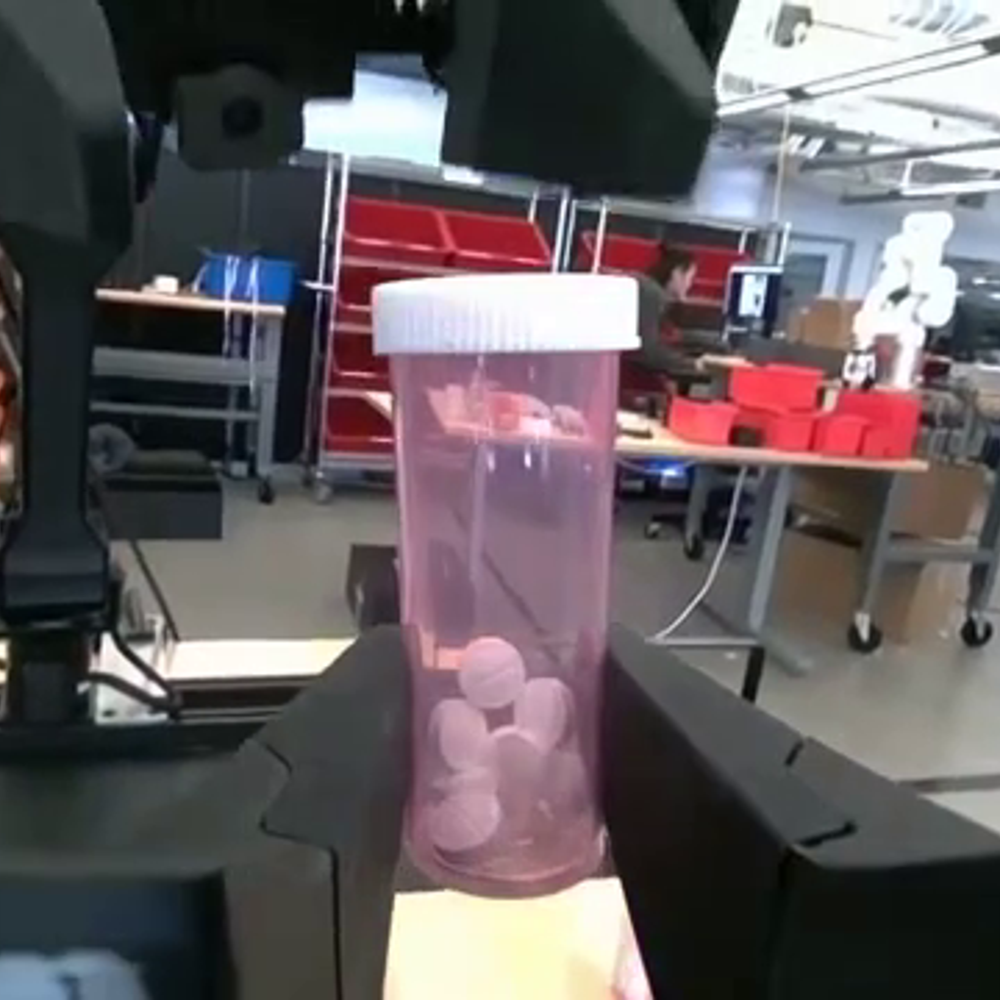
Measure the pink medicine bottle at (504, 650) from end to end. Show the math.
Actual span: about 6.3 cm
Endpoints: (504, 276), (504, 895)
Span in the image = 895 - 276 = 619 px
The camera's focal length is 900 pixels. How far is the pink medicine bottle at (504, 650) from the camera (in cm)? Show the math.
Depth = focal length * actual span / span in the image = 900 * 6.3 / 619 = 9.2 cm
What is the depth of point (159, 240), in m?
4.220
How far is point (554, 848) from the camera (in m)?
0.094
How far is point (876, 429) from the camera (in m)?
2.975
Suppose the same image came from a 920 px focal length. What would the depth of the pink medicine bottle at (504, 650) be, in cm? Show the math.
Depth = focal length * actual span / span in the image = 920 * 6.3 / 619 = 9.4 cm
